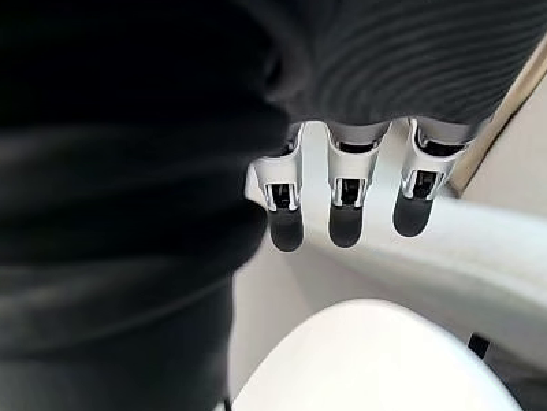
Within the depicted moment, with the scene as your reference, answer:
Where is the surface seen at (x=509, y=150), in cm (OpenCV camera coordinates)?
(32.4, -7.7, 55.5)

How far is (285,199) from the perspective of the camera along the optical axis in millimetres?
196

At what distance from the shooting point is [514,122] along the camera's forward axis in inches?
22.69

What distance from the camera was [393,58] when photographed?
0.244 feet

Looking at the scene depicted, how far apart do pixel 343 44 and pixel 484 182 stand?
576 mm

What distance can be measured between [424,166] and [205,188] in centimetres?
10.1

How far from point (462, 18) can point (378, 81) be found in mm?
21

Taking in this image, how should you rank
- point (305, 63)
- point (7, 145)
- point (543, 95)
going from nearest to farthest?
point (7, 145) → point (305, 63) → point (543, 95)

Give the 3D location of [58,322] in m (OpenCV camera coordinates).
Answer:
(-0.025, 0.014, 0.051)

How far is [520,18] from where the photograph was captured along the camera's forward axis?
0.201 feet

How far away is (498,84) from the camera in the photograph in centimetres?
8.0

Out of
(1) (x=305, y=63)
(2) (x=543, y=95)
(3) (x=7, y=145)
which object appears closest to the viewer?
(3) (x=7, y=145)

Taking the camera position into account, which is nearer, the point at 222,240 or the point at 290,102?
the point at 222,240

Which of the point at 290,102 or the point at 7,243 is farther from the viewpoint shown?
the point at 290,102

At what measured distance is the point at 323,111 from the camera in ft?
0.299

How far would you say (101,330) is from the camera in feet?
0.169

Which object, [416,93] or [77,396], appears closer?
[77,396]

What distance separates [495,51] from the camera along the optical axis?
0.226ft

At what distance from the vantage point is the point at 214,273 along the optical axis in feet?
0.195

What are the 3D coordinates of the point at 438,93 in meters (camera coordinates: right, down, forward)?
(0.033, -0.022, 0.083)

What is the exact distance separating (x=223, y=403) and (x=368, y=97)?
6.6 centimetres

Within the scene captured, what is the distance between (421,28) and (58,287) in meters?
0.062

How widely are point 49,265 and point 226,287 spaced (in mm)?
24
